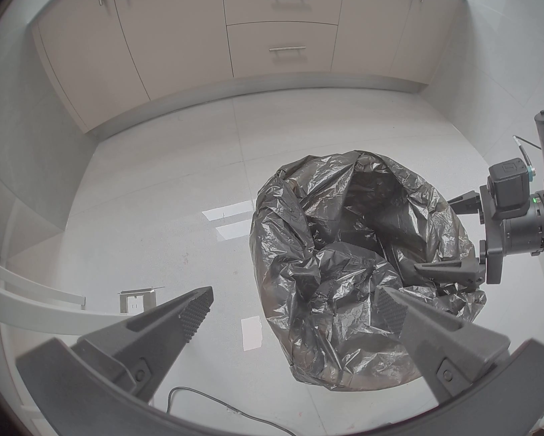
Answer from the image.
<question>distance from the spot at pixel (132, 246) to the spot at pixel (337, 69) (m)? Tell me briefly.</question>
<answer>1.057 m</answer>
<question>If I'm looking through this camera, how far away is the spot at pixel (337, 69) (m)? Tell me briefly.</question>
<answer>Somewhere near 0.613 m.</answer>
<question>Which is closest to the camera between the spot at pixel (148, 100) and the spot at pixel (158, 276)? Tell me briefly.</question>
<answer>Looks like the spot at pixel (158, 276).</answer>
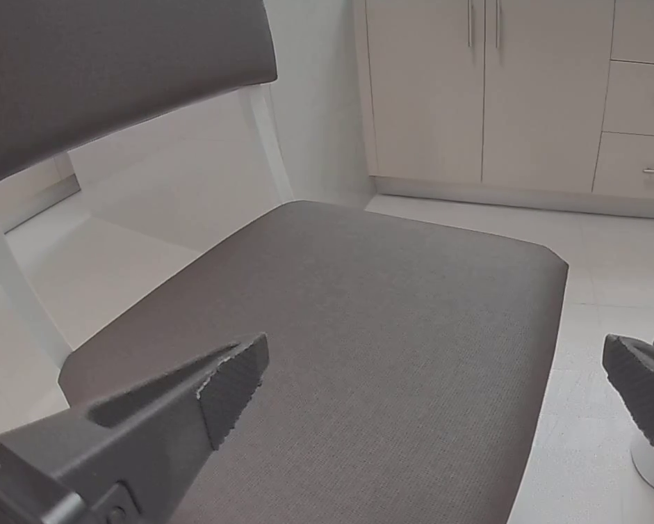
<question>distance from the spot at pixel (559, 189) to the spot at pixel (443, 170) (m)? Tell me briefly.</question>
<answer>0.399 m</answer>
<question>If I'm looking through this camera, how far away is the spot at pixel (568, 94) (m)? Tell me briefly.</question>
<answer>Somewhere near 0.795 m.</answer>
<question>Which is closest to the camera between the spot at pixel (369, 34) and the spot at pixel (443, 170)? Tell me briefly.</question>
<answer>Looks like the spot at pixel (369, 34).</answer>
